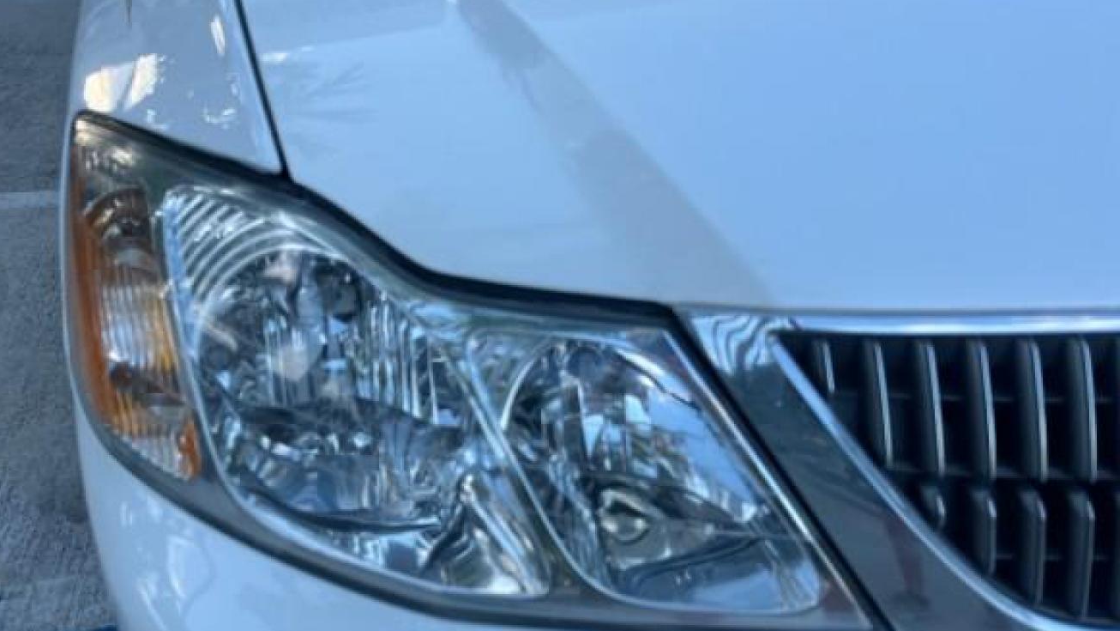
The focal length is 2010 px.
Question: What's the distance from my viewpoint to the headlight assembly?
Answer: approx. 1.185 meters

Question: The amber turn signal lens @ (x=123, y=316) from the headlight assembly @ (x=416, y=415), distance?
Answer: approx. 0.206 meters

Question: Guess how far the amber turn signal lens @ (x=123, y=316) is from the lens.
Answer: approx. 1.252 meters

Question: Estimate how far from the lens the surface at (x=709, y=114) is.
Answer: approx. 1.207 meters

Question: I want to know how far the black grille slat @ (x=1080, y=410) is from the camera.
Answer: approx. 1.134 meters

